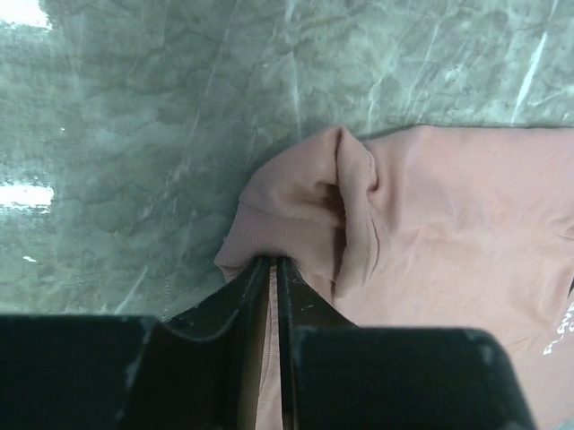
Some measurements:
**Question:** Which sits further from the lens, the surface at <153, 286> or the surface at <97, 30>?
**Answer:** the surface at <153, 286>

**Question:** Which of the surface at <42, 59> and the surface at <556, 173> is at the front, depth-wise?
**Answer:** the surface at <42, 59>

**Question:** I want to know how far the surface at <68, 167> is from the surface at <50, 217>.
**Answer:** 1.8 cm

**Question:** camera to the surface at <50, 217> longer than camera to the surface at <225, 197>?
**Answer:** no

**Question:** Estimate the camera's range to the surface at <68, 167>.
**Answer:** 10.8 cm

